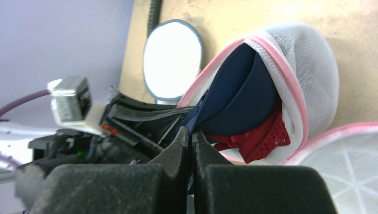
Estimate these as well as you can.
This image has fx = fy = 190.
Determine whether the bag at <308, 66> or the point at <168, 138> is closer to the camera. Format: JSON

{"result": "bag at <308, 66>"}

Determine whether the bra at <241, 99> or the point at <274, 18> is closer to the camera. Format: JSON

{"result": "bra at <241, 99>"}

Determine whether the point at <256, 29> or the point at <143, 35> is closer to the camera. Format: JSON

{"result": "point at <256, 29>"}

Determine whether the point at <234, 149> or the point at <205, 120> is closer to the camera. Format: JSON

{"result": "point at <205, 120>"}

